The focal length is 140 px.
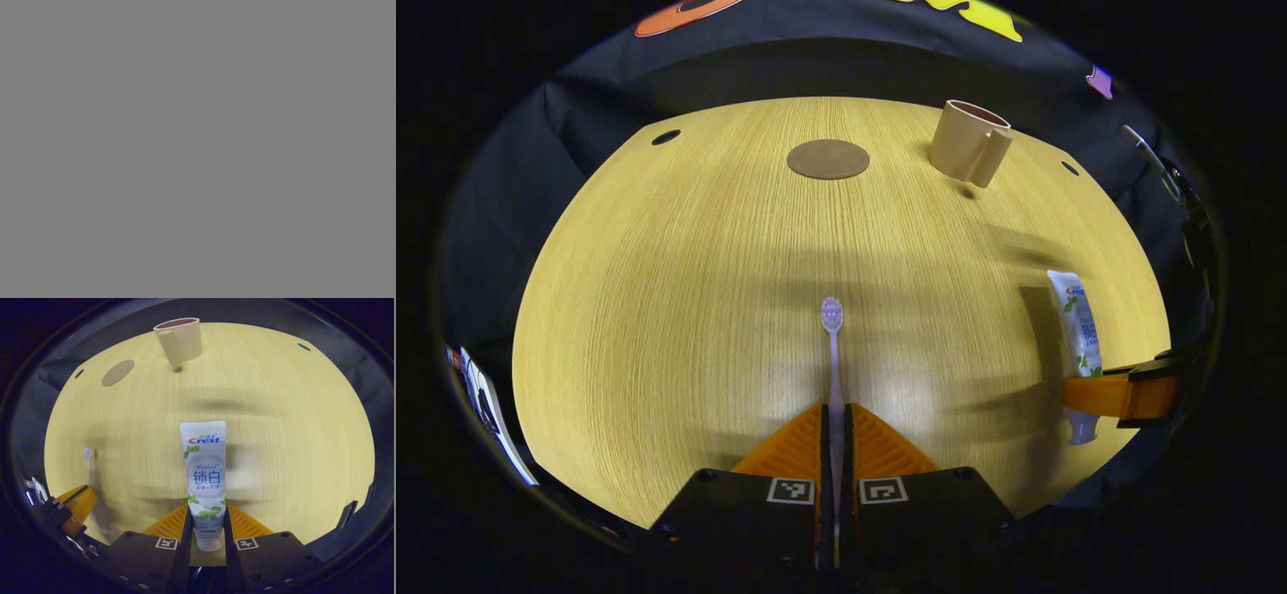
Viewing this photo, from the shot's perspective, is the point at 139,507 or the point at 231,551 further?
the point at 139,507

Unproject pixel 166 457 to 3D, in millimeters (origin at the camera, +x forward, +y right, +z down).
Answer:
(152, -36, 13)

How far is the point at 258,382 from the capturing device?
0.166 m

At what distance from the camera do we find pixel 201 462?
109 millimetres

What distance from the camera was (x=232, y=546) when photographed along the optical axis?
0.062 meters

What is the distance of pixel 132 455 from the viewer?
0.158m

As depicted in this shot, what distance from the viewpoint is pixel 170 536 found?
73mm

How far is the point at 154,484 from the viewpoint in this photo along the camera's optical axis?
149 millimetres

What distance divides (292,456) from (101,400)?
1.048 feet

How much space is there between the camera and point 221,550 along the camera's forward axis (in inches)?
4.89

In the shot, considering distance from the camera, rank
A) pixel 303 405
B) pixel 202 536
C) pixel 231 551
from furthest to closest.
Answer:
pixel 303 405 > pixel 202 536 > pixel 231 551

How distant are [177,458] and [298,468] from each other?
0.502 ft

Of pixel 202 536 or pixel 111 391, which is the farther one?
pixel 111 391

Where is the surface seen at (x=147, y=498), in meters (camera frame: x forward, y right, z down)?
(0.146, -0.062, 0.072)

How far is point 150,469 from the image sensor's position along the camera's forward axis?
0.152 meters

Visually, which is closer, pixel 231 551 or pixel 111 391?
pixel 231 551

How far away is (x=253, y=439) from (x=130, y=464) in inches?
6.12

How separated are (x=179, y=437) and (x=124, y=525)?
164mm

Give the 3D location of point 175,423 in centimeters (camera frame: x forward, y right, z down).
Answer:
(16.1, -2.6, -3.1)

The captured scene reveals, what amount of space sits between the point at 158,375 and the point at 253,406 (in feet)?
0.503

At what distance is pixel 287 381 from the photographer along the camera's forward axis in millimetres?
164

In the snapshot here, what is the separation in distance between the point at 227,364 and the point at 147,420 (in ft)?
0.522

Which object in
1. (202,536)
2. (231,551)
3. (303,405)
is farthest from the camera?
(303,405)
